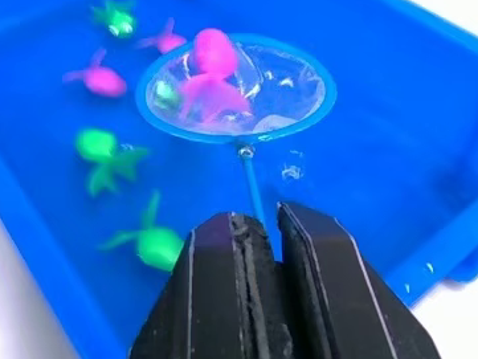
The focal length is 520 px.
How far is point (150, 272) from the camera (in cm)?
22.3
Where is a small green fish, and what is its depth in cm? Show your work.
Position in the image: (115, 15)
Endpoints: (94, 17), (134, 17)
Size in the image = 134 - 94 = 40 px
Actual size ~ 2.6 cm
Distance = focal length * actual size / size in the image = 520 * 2.6 / 40 = 33.8 cm
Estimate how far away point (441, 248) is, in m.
0.161
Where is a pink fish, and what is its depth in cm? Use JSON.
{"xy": [103, 81], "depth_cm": 28.7}
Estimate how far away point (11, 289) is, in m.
0.239
